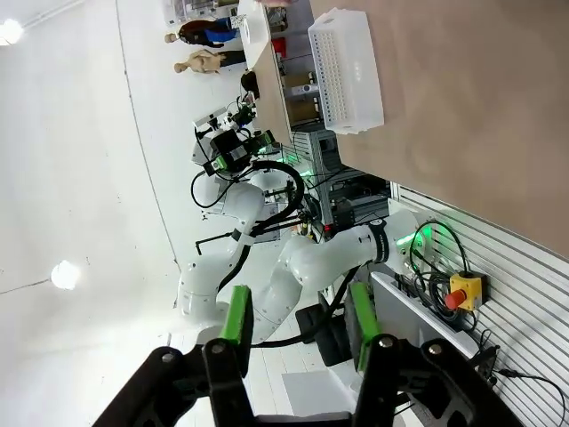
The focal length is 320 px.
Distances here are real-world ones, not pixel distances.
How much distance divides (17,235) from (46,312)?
4.383ft

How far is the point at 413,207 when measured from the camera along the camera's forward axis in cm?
89.4

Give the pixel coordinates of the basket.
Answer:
[347,72]

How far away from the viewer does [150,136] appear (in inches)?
161.77

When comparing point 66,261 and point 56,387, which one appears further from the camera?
point 66,261

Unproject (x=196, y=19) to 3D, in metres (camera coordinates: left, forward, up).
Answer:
(1.236, 3.806, 2.773)

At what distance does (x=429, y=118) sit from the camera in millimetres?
522

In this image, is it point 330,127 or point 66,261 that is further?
point 66,261

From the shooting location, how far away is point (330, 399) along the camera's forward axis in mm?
1195

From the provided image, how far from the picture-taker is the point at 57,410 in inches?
92.33

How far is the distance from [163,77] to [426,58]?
4.300m

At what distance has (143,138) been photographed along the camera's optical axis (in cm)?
408.5

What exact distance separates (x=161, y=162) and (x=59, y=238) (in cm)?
200.7

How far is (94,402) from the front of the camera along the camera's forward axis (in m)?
2.526

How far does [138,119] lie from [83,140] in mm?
870

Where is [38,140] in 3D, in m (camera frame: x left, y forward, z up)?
(3.549, 3.590, 1.103)

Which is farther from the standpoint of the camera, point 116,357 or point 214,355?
point 116,357

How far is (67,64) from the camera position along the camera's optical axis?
11.345 ft
